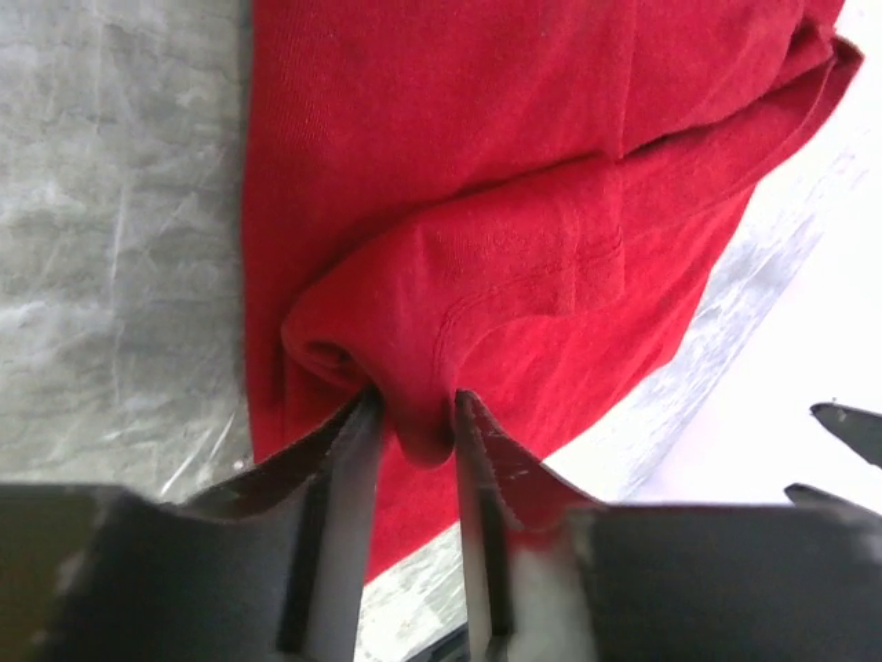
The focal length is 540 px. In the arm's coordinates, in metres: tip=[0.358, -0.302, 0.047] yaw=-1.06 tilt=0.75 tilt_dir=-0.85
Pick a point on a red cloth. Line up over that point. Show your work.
Red cloth: at (498, 189)
Spot straight below the gripper: (417, 398)
Offset right in the image ≈ 0.042 m
Offset up in the image ≈ 0.043 m
Image right, in the arm's axes = (cos(yaw), sin(yaw)) = (cos(-1.06), sin(-1.06)) = (0.489, -0.872)
Image up, in the arm's axes = (-sin(yaw), cos(yaw)) = (0.872, 0.489)
Move = offset right × image right + offset up × image up = 0.042 × (0.489, -0.872) + 0.043 × (0.872, 0.489) = (0.058, -0.016) m
New position = tip + move = (0.358, -0.302) + (0.058, -0.016) = (0.416, -0.318) m
Length of the move = √(0.058² + (-0.016)²) = 0.060 m
Already lined up (within 0.02 m)? 0.060 ≥ 0.02, so no
